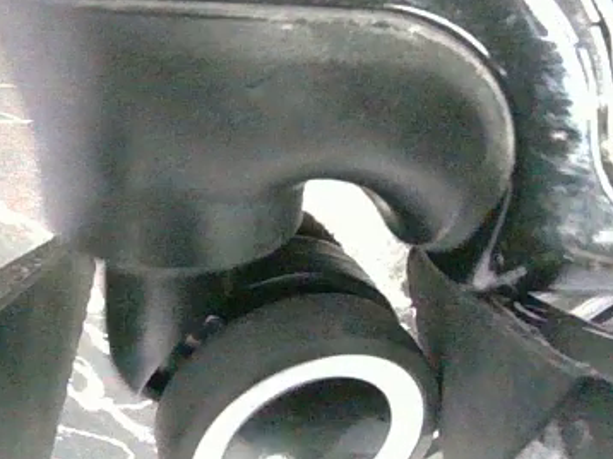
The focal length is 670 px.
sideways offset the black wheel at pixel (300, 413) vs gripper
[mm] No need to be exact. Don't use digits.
ten millimetres to the right
